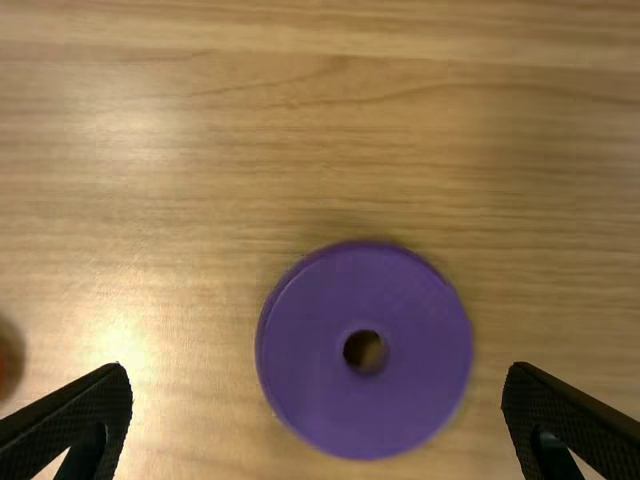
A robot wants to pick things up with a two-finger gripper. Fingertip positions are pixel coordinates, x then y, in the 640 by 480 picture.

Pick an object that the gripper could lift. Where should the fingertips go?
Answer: [[256, 399], [461, 282]]

